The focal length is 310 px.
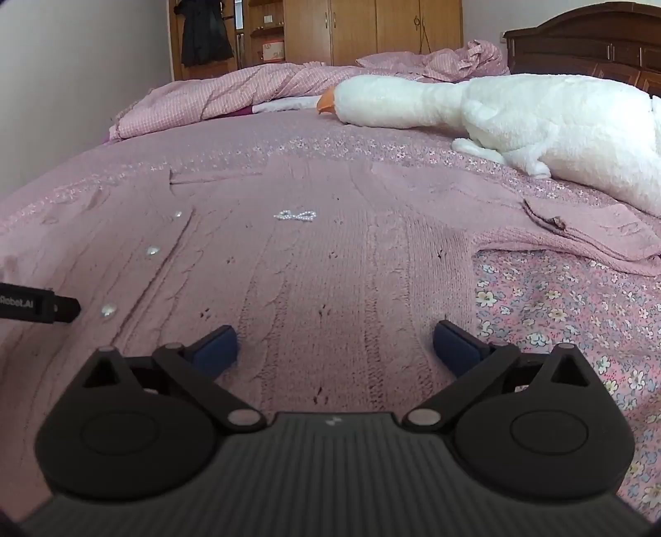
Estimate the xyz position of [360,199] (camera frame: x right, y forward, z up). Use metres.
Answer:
(0.023, 0.274, 0.052)

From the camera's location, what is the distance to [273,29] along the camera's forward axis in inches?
95.86

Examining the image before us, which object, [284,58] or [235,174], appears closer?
[235,174]

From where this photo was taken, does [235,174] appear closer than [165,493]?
No

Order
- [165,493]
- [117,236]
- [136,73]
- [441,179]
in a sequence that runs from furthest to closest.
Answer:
[136,73] > [441,179] > [117,236] > [165,493]

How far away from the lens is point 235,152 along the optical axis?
1.536 feet

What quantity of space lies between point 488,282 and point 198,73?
3765 millimetres

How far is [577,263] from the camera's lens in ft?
0.59

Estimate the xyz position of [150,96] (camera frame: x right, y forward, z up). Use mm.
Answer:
(-826, 1053, 714)

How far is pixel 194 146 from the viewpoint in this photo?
22.11 inches

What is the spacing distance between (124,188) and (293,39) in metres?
2.66

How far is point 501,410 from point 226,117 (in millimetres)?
1206

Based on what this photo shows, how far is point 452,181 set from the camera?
0.30 meters

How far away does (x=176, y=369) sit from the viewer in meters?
0.07

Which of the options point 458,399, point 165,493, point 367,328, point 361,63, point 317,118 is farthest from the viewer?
point 361,63

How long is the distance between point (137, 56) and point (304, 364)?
350.4 cm

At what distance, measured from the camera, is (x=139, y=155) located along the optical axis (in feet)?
1.89

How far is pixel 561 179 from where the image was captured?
0.35 m

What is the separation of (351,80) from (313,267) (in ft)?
1.85

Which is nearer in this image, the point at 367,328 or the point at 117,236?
the point at 367,328

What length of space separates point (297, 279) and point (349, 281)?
31 mm

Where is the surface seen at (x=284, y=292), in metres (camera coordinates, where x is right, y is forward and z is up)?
(-0.029, 0.173, -0.020)

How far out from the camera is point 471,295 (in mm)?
158
